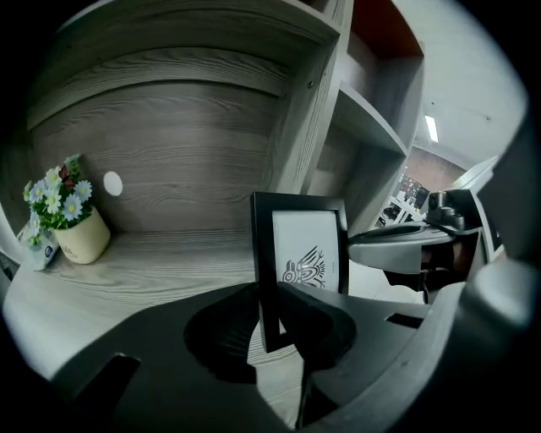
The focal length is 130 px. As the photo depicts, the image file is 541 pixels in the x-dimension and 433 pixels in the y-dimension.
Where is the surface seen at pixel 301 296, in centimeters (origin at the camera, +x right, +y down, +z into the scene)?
(2.0, 5.4, 7.6)

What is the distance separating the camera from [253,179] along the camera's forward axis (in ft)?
0.81

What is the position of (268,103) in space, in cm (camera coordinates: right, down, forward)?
(-0.5, -19.5, 17.8)

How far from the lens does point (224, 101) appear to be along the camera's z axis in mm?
155

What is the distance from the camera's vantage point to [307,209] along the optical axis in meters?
0.13

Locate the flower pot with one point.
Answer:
[72, 216]

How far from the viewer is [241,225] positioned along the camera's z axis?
29.9cm

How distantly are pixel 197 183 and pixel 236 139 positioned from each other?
0.350 feet

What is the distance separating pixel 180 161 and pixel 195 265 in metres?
0.18

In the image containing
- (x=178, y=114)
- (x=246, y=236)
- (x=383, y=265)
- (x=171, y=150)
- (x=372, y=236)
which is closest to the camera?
(x=383, y=265)

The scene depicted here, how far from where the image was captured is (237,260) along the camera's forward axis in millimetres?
226

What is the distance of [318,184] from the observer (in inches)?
12.35

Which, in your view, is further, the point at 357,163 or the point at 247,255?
the point at 357,163

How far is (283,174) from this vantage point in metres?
0.17

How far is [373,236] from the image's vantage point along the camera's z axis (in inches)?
4.59

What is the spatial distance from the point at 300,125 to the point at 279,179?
0.08 metres

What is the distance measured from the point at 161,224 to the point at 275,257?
265mm

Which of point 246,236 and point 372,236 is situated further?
point 246,236
